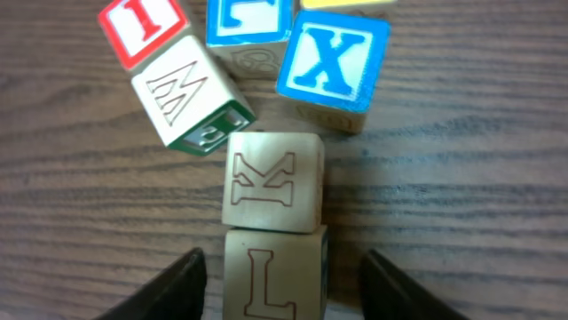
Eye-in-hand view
From the viewpoint of this photo, pixel [564, 154] is 99 mm away.
The 3D distance between pixel [122, 124] and pixel [13, 147] comes to 68 mm.
The camera sees pixel [325, 145] at a depth of 117 mm.
The scene depth at pixel [43, 56] is 155 mm.
When pixel [122, 124] and pixel [524, 104] are compared by camera distance, the farther is pixel [122, 124].
The vector from pixel [564, 154] to pixel [349, 110] has a length of 80 mm.
The distance between the camera and pixel [349, 110] comes out to 86 mm.
Pixel [13, 147] lies at roughly 152 mm from the camera.
